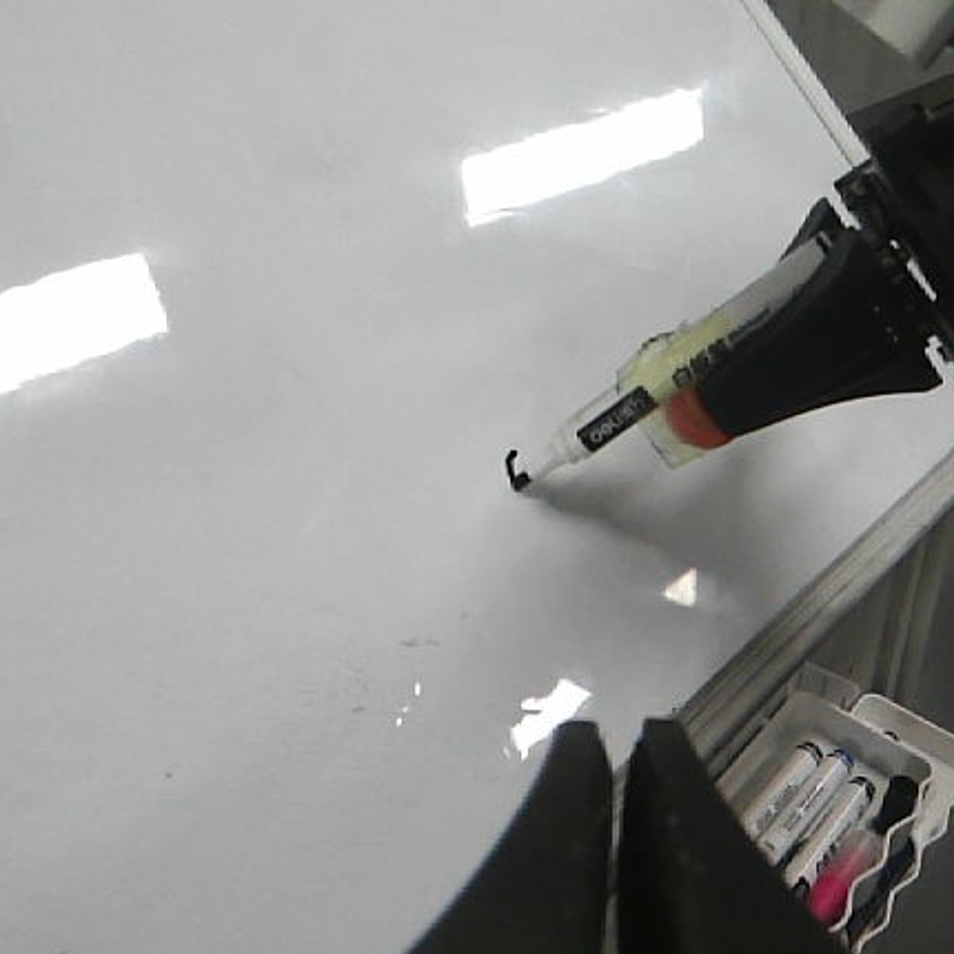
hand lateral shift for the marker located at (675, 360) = right by 21mm
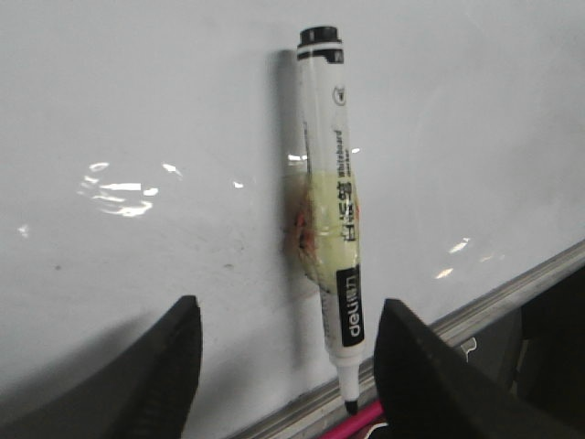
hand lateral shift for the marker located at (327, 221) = right by 13mm
